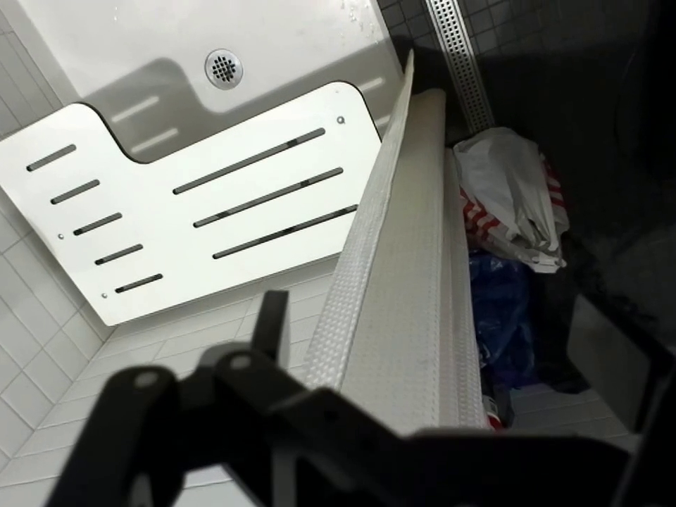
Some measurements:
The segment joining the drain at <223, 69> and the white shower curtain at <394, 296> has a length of 122.9 cm.
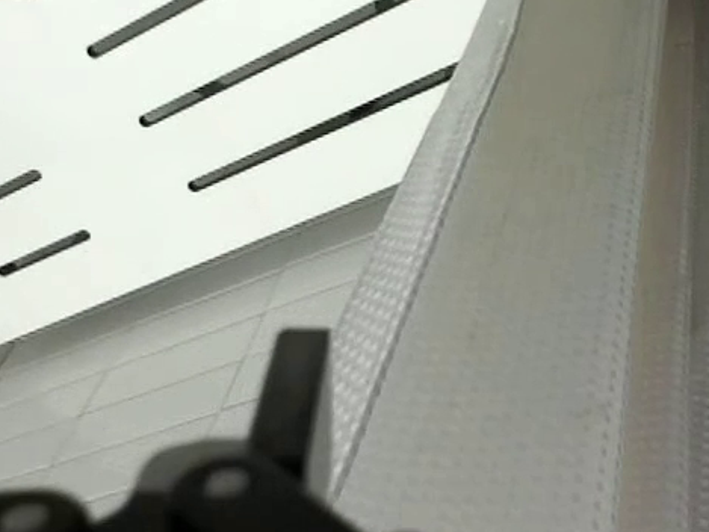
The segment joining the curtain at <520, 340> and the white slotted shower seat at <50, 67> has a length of 87.6 cm.
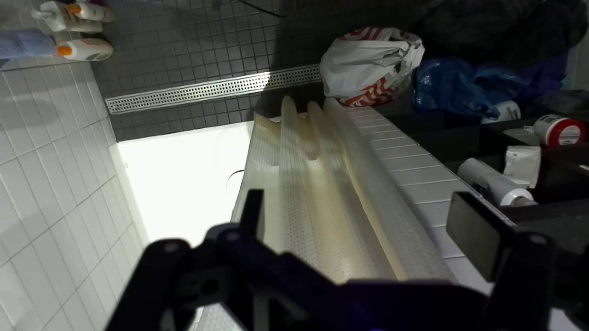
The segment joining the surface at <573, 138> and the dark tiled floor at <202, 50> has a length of 135.1 cm.
